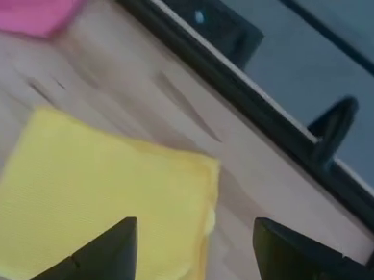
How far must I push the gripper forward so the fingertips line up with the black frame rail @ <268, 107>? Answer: ~9.6 inches.
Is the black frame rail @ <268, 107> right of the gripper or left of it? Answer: Right.
